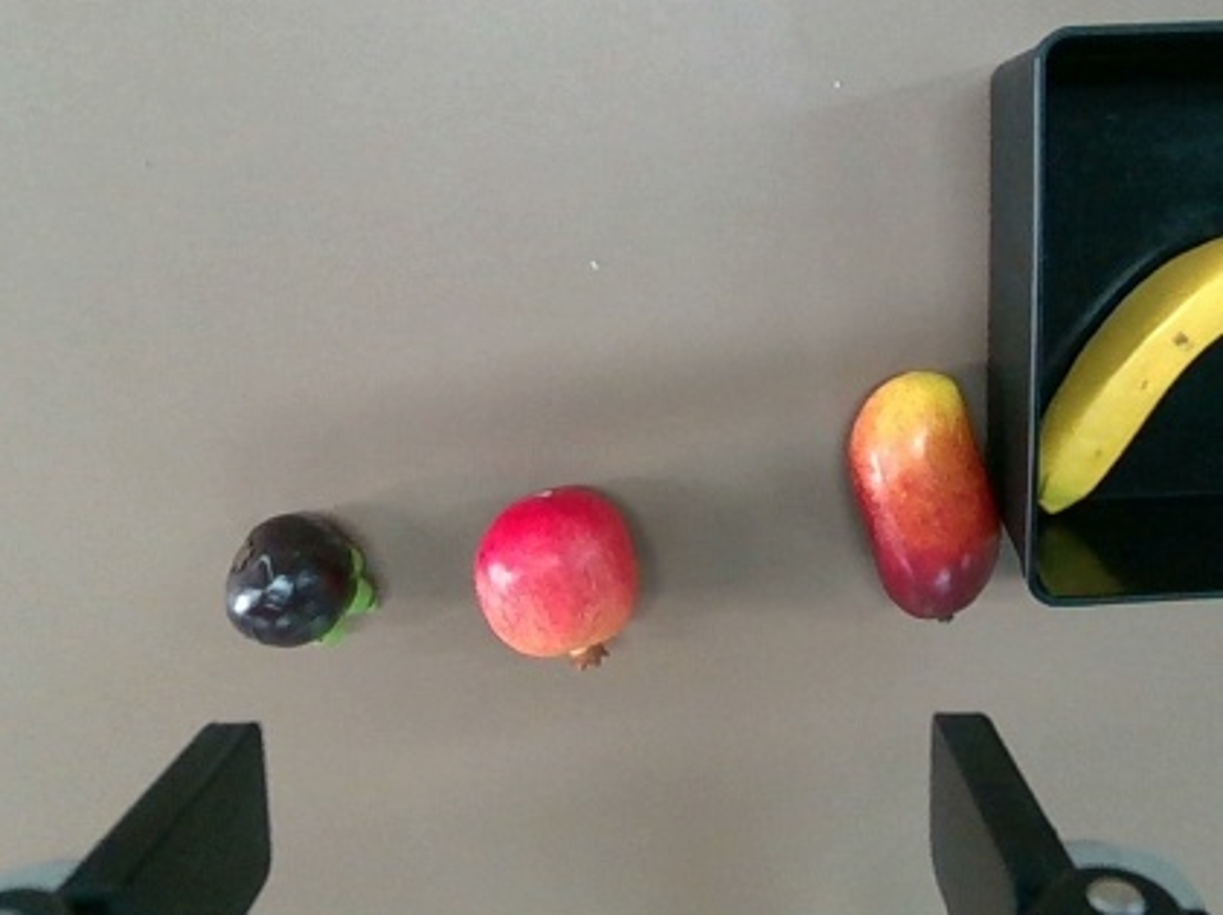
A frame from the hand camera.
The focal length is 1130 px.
In 'from the camera, the banana is on the ___ of the dark fruit at pixel (297, 582)', which option is correct, left or right?
right
If the wrist camera were aimed at the banana, which way should it pan to aim at the dark fruit at pixel (297, 582), left or right?
left
Using screen coordinates where y increases downward, is the dy needed to move a cursor from the dark fruit at pixel (297, 582) to the banana negative or positive?
negative
Which of the dark fruit at pixel (297, 582) or the banana survives longer if the picture is cropped upward from its bottom?
the banana
